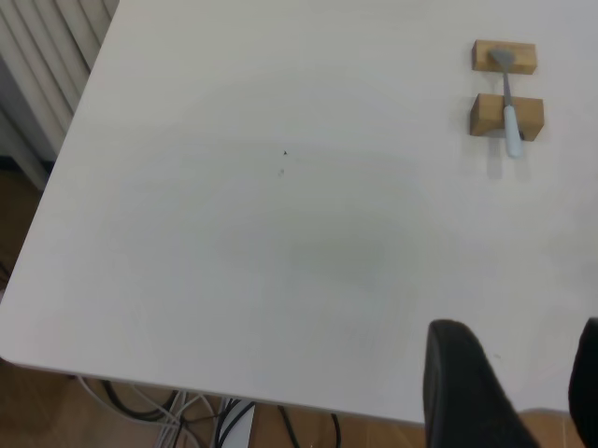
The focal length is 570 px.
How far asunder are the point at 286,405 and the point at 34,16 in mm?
599

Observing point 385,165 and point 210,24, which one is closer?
point 385,165

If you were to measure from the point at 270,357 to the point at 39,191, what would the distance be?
4.113 ft

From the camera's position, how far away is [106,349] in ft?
1.563

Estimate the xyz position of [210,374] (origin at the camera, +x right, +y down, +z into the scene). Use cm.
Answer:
(-7.6, 11.7, 46.5)

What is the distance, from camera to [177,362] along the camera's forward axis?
470 mm

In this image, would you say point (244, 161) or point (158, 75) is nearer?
point (244, 161)

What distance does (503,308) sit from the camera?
0.484 metres

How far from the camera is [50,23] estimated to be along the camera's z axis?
74.6 centimetres

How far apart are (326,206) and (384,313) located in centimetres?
11.4

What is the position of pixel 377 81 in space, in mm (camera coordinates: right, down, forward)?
(74, -155, 595)

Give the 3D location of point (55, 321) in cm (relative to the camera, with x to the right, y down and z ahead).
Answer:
(-21.1, 7.7, 48.8)

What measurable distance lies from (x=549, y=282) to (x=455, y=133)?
0.169m

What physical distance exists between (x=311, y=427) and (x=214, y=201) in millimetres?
888

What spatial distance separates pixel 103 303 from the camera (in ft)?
1.621

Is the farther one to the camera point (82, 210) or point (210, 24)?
point (210, 24)

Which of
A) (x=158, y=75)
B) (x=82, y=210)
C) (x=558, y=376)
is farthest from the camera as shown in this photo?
(x=158, y=75)

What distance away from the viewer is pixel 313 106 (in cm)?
58.3

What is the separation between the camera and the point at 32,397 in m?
1.347

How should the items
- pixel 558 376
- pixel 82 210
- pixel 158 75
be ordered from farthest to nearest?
pixel 158 75, pixel 82 210, pixel 558 376

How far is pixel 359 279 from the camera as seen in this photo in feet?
1.635

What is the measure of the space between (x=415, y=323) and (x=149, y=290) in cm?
23.0

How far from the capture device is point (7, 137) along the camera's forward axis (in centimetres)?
124.8
